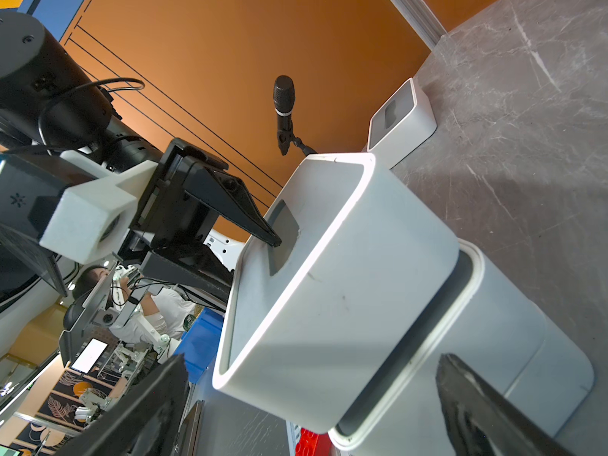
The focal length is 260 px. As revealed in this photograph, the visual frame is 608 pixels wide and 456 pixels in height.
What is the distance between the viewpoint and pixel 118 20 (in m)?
0.634

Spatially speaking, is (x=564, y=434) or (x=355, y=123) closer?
(x=564, y=434)

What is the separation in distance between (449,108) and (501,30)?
171 millimetres

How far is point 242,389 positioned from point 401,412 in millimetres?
77

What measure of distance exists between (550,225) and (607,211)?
0.035 meters

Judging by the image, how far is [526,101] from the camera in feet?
1.044

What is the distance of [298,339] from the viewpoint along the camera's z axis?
0.111 metres

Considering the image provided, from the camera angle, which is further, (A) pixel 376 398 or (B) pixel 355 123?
(B) pixel 355 123

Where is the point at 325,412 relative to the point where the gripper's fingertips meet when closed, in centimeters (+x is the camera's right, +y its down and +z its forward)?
(0.7, 3.3, 2.8)

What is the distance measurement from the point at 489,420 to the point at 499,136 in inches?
14.51

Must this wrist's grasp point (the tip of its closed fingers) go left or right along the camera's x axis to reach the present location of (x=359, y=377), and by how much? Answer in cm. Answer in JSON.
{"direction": "right", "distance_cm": 2.2}

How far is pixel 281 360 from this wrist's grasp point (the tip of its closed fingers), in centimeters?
2.1

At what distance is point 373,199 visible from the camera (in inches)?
4.03

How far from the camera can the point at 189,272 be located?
0.204m

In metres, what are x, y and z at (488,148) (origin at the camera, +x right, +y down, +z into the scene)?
(0.247, -0.099, 0.331)

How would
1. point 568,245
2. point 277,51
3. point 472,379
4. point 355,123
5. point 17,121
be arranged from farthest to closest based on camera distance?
point 355,123 → point 277,51 → point 568,245 → point 17,121 → point 472,379

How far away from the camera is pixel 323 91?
749mm

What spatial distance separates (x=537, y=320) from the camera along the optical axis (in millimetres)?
133

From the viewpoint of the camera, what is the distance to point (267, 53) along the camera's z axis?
27.65 inches

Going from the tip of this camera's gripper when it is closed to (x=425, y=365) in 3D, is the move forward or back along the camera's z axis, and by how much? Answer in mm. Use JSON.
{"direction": "forward", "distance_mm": 24}

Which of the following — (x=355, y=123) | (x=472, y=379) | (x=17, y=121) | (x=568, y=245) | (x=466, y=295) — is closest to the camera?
(x=472, y=379)

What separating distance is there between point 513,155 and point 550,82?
10.7 cm

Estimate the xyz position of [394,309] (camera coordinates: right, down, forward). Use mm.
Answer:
(41, 34, 115)

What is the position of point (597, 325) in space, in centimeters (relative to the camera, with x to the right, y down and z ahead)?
(19.5, 6.0, 16.4)

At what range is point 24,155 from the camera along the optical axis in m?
0.119

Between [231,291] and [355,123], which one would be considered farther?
[355,123]

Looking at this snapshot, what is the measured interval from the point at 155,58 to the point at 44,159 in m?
0.707
